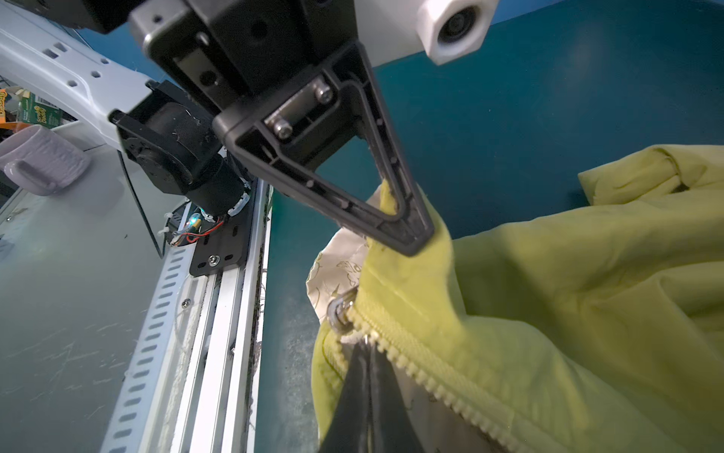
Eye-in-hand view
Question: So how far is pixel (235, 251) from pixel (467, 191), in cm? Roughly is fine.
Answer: Estimated: 28 cm.

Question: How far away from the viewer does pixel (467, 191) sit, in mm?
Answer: Roughly 296 mm from the viewpoint.

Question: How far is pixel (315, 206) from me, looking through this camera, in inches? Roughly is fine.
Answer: It's 4 in away.

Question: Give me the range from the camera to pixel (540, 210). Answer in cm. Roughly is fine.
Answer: Around 26 cm.

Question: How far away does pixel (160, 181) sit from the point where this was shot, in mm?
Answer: Looks like 268 mm.

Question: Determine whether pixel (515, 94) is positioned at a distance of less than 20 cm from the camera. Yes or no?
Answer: no

